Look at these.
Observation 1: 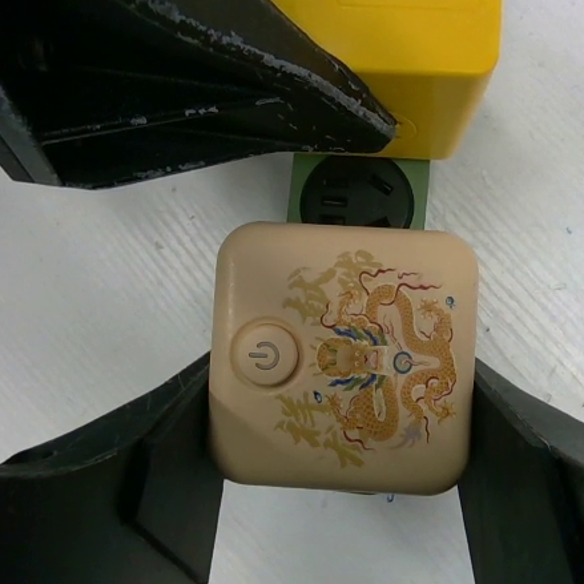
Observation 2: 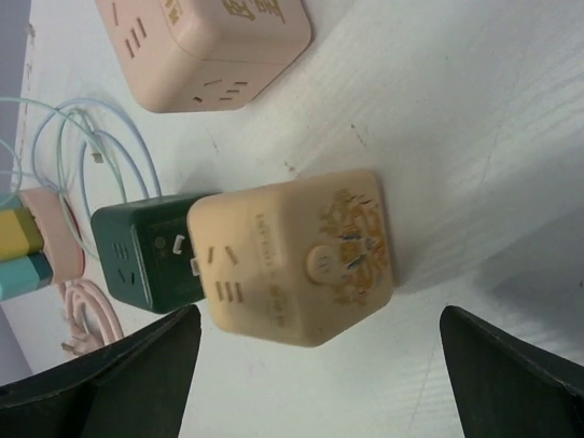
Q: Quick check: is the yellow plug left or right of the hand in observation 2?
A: Left
